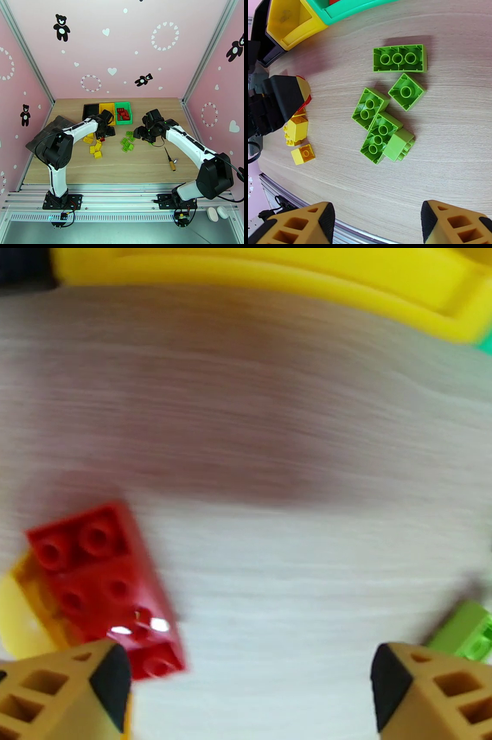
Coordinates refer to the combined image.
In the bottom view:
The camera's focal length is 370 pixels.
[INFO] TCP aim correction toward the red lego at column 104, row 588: Left: 4.3 centimetres / up: 1.5 centimetres.
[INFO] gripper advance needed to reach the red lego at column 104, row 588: 1.3 centimetres.
